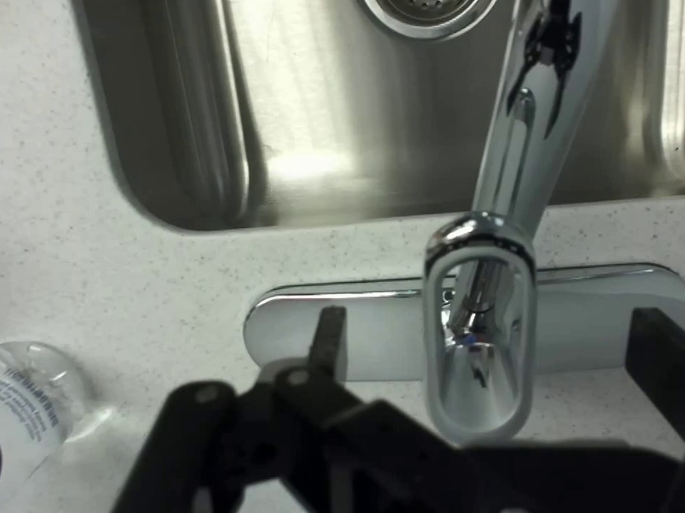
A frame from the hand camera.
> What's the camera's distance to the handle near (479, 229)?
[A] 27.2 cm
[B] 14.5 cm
B
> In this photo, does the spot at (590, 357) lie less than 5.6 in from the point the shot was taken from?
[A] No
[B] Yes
A
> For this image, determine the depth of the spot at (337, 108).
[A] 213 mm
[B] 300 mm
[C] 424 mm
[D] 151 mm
C
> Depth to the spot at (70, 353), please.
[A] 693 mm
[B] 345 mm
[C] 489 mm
B
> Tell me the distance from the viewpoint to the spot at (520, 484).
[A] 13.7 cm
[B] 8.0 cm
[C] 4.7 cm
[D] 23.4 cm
B
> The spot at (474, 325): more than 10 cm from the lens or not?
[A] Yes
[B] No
A
